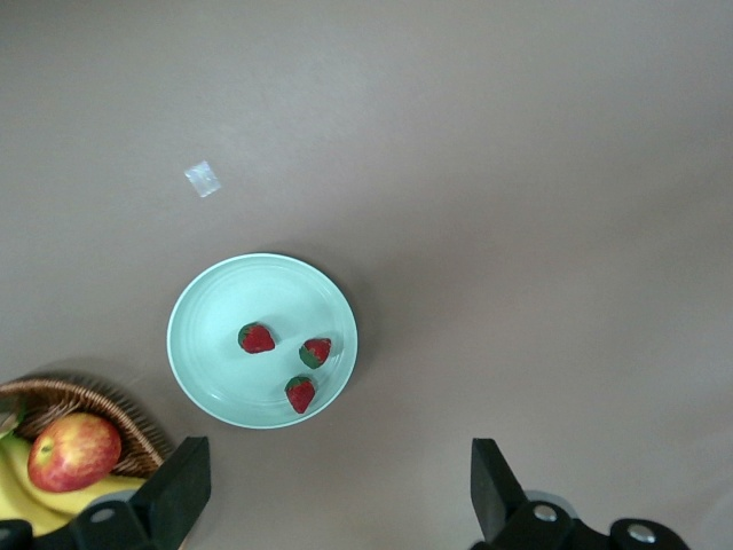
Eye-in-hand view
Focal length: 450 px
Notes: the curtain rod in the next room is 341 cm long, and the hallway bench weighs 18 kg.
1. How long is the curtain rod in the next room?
The curtain rod in the next room is 341 cm long.
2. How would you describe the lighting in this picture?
Soft and a bit dim
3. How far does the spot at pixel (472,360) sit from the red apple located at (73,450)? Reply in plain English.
The actual distance between the red apple located at (73,450) and the spot at pixel (472,360) is close to 16.8 in.
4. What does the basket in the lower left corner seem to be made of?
It seems to be made of woven brown wicker.
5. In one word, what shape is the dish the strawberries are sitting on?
Round
